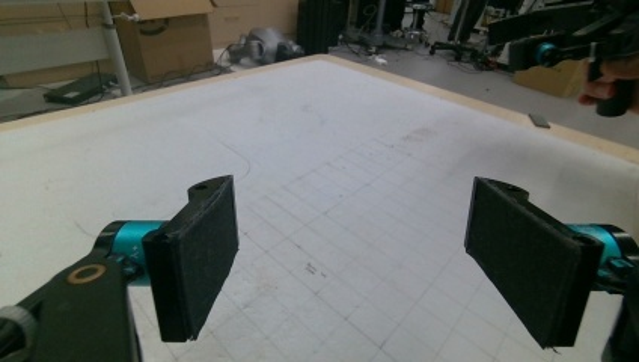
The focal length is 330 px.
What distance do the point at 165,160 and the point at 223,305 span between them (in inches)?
6.87

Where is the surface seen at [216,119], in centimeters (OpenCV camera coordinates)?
(-12.0, -7.0, 38.5)

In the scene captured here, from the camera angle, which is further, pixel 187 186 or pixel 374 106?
pixel 374 106

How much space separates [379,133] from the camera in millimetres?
386

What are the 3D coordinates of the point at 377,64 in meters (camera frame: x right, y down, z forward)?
(0.541, -1.055, 2.974)

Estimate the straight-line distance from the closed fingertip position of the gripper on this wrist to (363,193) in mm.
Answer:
177

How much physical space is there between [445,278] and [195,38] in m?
2.464

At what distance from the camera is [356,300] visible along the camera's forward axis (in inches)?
7.83

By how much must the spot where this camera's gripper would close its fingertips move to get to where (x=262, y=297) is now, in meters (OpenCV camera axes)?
(-0.044, 0.065, 0.084)

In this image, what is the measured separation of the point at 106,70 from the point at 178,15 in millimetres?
574

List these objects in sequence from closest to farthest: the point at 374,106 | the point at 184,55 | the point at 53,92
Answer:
1. the point at 374,106
2. the point at 53,92
3. the point at 184,55

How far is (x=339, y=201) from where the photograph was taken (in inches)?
10.88

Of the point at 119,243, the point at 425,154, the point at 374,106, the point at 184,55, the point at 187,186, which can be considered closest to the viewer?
the point at 119,243

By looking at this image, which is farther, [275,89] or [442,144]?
[275,89]

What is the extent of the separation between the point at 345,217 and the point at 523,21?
0.838ft

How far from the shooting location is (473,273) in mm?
223

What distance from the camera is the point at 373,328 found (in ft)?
0.608

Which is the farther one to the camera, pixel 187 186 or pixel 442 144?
pixel 442 144

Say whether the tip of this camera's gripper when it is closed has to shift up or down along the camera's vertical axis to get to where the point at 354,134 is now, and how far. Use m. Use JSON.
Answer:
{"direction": "up", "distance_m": 0.058}

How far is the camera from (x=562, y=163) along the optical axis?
0.361m

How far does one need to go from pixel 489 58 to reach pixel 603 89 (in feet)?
10.466

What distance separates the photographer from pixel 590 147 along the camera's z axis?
1.356 ft

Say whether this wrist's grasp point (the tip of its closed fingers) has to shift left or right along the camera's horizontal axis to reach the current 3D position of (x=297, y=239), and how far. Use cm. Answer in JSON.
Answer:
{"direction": "left", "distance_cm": 2.6}

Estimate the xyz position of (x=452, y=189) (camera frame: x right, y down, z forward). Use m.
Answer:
(0.125, 0.009, 0.303)

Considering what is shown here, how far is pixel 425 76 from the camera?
2.792m

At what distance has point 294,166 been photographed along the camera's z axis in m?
0.315

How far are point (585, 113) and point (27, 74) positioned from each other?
3.701m
